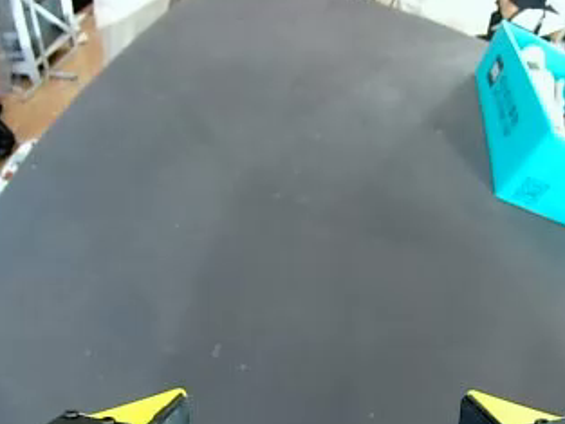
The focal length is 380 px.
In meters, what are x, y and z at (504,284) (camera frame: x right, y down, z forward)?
(0.265, 0.082, 0.394)

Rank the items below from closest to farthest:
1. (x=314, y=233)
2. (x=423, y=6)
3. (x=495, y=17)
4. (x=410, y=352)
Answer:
1. (x=410, y=352)
2. (x=314, y=233)
3. (x=423, y=6)
4. (x=495, y=17)

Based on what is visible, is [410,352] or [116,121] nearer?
[410,352]

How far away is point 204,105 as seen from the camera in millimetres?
518

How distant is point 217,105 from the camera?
0.520 metres

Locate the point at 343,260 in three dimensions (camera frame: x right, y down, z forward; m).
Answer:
(0.064, 0.051, 0.392)

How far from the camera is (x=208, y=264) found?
1.231 ft

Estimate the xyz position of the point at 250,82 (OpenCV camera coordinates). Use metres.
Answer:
(-0.053, -0.199, 0.559)

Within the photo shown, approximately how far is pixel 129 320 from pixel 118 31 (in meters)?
0.844

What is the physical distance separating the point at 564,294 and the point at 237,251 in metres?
0.421

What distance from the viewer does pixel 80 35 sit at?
195.4cm

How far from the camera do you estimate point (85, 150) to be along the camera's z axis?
1.483ft

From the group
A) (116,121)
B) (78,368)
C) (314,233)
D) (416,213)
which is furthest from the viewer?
(116,121)

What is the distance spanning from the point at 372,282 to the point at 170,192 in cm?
24.5

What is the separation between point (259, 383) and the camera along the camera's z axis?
1.016 feet

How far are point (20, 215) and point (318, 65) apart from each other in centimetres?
49.9

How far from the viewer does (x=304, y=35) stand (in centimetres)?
67.0

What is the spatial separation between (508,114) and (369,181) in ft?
0.854

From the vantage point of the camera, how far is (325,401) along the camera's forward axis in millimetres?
305

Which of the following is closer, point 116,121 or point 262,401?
point 262,401

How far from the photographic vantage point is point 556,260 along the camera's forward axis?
0.425 meters

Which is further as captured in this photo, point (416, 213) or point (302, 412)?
point (416, 213)

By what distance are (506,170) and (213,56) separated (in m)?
0.487
